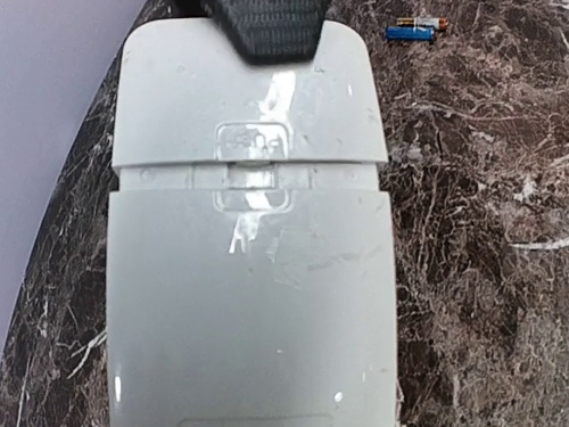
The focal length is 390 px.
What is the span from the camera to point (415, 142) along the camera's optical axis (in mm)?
258

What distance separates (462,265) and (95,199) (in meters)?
0.376

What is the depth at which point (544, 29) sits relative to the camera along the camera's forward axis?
9.53 inches

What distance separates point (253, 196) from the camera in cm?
7.0

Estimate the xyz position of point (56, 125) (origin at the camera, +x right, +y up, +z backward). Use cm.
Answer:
(-33.8, 13.6, -50.5)

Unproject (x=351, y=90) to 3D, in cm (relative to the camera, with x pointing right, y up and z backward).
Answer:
(1.4, 2.6, -7.8)

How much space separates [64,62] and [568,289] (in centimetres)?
66.1

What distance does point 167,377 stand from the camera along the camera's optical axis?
62 mm

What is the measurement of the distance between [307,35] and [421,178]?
0.628 ft

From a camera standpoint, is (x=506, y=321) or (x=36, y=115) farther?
(x=36, y=115)

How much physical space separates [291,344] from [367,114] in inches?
1.87

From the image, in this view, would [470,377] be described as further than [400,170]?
No

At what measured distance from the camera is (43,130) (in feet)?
1.595

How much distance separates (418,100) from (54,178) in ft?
1.620

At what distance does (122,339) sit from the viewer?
0.062 meters

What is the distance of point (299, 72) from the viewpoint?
7.8 cm

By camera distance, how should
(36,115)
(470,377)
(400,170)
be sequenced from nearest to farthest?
(470,377) < (400,170) < (36,115)

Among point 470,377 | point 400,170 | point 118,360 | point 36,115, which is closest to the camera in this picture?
point 118,360

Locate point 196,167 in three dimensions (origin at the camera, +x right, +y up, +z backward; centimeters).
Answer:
(-1.6, 0.9, -7.1)

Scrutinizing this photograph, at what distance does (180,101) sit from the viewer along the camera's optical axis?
72 mm

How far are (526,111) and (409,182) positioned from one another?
3.96 inches

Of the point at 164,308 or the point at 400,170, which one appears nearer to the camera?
the point at 164,308

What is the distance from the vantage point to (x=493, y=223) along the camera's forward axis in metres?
0.212
